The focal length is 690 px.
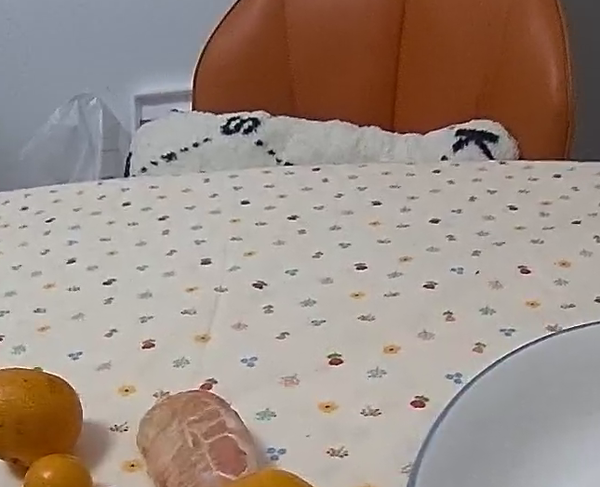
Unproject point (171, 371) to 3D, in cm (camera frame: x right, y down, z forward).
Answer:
(-5.7, 5.7, 30.3)

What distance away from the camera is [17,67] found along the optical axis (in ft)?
5.727

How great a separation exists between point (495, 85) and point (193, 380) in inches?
21.45

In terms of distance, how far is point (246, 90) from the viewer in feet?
2.805

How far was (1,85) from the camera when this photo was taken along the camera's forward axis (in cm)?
177.0

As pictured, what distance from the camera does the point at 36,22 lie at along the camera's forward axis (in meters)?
1.691

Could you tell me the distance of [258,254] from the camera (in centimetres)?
40.2

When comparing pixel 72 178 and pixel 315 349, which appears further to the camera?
pixel 72 178

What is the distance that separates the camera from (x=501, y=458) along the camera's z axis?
0.684ft

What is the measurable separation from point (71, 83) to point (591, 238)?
1.640 metres

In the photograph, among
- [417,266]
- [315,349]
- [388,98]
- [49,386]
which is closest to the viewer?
[49,386]

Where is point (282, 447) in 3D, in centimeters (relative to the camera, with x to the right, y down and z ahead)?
(-0.6, 7.6, 25.4)

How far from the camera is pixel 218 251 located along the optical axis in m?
0.410

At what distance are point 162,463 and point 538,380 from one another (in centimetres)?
13.6

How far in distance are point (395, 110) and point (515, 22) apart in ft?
0.646

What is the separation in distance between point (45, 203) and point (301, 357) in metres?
0.303

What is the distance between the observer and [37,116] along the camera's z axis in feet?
5.937

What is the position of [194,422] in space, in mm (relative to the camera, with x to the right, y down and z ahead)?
(-37, 64, 241)

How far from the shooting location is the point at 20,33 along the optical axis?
170.4 cm

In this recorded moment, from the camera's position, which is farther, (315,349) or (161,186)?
(161,186)

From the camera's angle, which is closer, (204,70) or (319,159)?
(319,159)

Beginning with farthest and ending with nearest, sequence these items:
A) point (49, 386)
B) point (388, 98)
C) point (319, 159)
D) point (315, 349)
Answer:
point (388, 98) > point (319, 159) > point (315, 349) > point (49, 386)
